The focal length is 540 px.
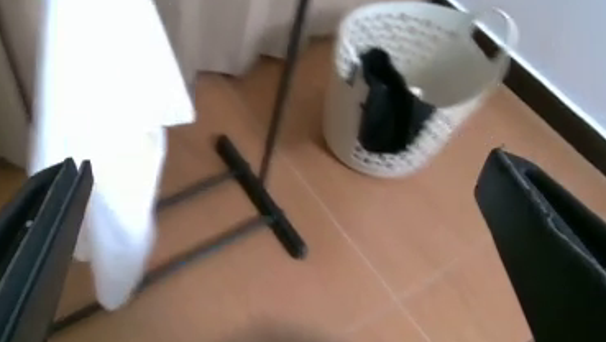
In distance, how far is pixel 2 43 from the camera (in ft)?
3.239

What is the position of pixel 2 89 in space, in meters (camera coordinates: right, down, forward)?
(-0.616, -0.169, 1.045)

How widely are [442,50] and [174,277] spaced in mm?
921

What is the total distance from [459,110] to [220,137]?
59.4cm

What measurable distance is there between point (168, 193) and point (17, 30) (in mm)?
515

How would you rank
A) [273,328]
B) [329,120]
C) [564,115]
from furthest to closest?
[564,115] → [329,120] → [273,328]

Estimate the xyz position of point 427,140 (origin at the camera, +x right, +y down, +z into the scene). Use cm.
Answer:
(29.4, -7.2, 133.6)

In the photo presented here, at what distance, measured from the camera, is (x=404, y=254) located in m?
1.368

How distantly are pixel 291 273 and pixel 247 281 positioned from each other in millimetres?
109

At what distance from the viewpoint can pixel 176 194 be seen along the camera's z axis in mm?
1315

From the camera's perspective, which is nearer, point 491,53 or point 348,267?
point 348,267

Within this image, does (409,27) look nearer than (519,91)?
Yes

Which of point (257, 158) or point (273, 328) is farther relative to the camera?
point (257, 158)

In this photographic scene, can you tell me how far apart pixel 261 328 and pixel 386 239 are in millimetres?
405

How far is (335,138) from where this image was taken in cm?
143.5

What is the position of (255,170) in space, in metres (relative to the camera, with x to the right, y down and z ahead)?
(-0.130, -0.002, 1.426)

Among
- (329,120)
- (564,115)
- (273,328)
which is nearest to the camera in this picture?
(273,328)

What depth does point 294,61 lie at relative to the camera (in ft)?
3.245

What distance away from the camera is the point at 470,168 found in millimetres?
1586

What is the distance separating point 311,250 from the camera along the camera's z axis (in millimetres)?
1319

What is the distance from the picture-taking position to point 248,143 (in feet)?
4.846

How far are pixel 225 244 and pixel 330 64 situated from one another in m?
0.737

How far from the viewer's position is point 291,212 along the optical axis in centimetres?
137.1
